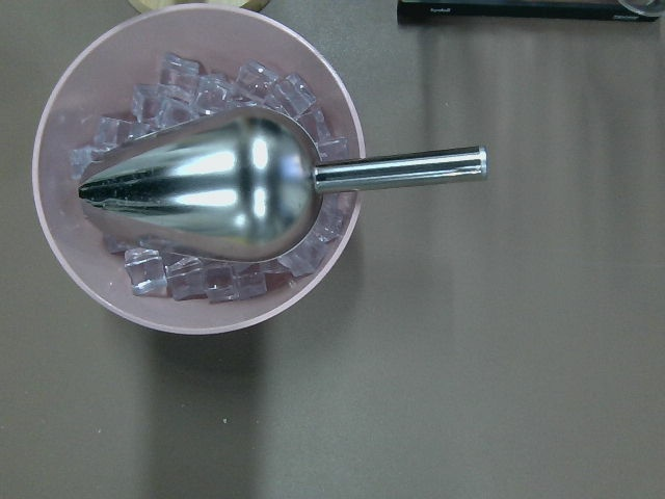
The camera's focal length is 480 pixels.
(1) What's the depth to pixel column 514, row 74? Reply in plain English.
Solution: The depth is 38.6cm.
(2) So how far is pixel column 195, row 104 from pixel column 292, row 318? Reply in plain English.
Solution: About 17.3cm.
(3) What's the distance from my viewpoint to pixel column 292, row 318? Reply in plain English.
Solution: 37.8cm, roughly.
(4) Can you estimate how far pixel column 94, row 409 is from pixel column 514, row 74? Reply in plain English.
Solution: Close to 42.6cm.
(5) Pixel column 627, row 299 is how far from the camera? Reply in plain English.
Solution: Depth: 37.8cm.
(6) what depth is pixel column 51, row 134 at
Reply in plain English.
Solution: Depth: 29.4cm.
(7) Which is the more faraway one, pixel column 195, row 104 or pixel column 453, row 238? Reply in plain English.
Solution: Pixel column 453, row 238 is further.
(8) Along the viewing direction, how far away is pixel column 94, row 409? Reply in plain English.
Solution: The depth is 37.5cm.
